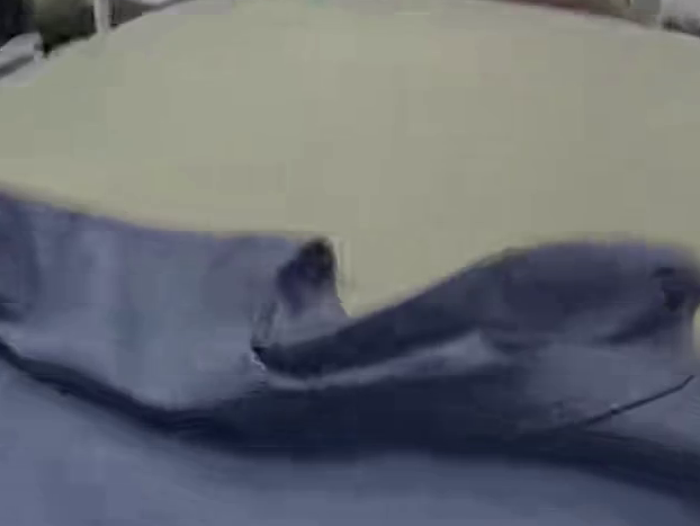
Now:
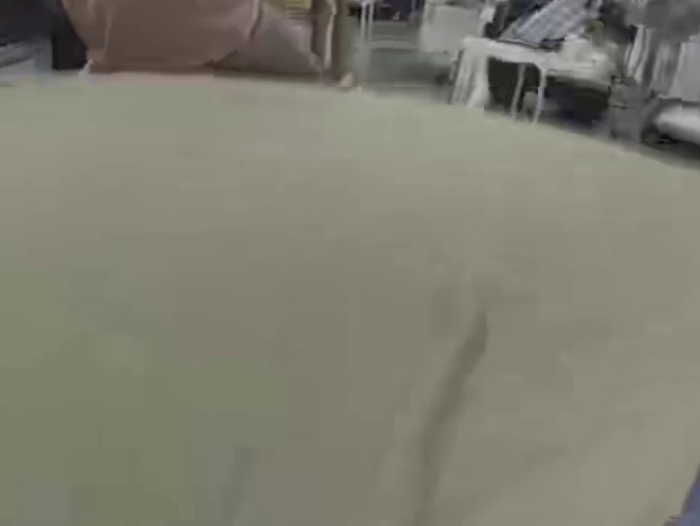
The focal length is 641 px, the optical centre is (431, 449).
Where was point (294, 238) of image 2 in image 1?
out of view
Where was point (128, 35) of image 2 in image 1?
out of view
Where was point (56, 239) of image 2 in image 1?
[582, 198]
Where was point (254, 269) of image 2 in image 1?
out of view
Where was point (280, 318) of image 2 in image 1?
out of view
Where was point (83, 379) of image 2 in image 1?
out of view
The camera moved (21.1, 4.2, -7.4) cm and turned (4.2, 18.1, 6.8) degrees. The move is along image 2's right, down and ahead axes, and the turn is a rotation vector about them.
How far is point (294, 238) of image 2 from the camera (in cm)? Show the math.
In image 1: out of view, so can't triangulate
Depth: about 40.0 cm
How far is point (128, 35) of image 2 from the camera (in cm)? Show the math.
In image 1: out of view, so can't triangulate
Depth: about 101.2 cm
